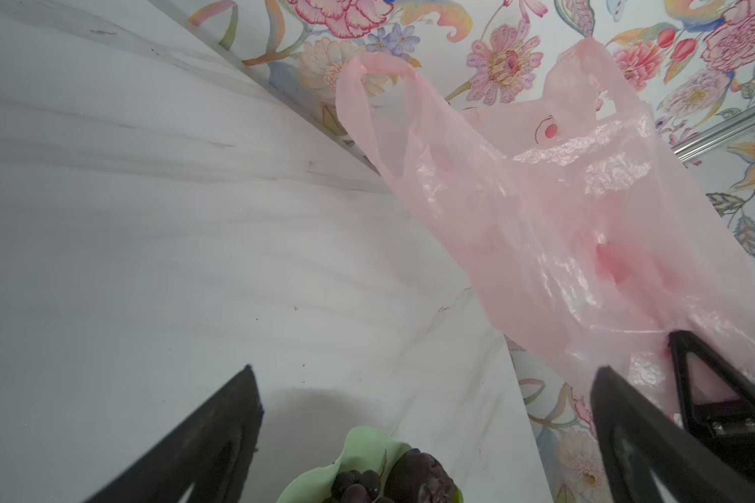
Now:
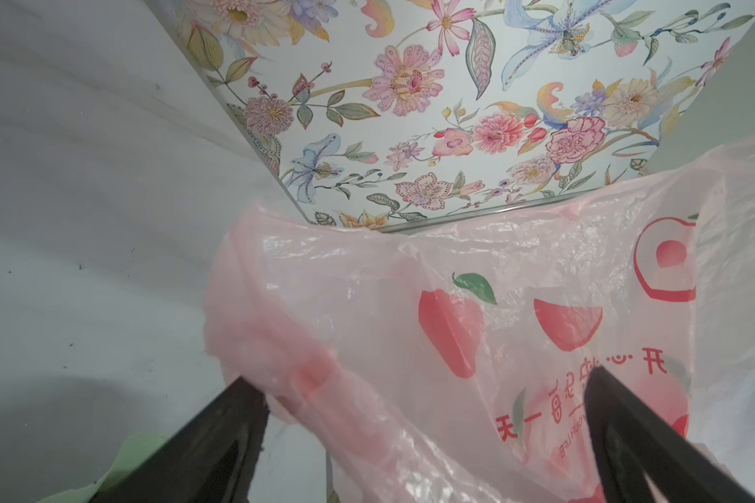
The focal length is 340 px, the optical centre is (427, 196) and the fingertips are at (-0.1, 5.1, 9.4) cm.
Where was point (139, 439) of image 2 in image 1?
[360, 431]
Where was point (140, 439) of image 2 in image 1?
[360, 431]
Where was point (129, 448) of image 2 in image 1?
[353, 438]
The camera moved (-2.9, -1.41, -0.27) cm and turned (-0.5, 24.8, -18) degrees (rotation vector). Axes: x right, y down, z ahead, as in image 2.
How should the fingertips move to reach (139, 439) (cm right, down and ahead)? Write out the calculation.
Match in image 1: (360, 431)
Lens distortion: small, but non-square pixels can throw off triangulation
Depth by eye ≈ 22.0 cm
Right of the camera ≈ -18.7 cm
Down from the camera ≈ 14.8 cm
From the fingertips = (right, down, depth) - fingertips = (-18.7, 14.8, 22.0) - (-0.1, 5.1, 9.4) = (-18.6, 9.7, 12.6) cm
If I closed now, would that point be between the fingertips? no
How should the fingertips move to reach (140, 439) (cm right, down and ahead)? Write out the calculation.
Match in image 1: (360, 431)
Lens distortion: small, but non-square pixels can throw off triangulation
Depth by eye ≈ 22.1 cm
Right of the camera ≈ -18.7 cm
Down from the camera ≈ 14.9 cm
From the fingertips = (right, down, depth) - fingertips = (-18.7, 14.9, 22.1) - (-0.1, 5.1, 9.4) = (-18.6, 9.8, 12.7) cm
If I closed now, would that point be between the fingertips? no
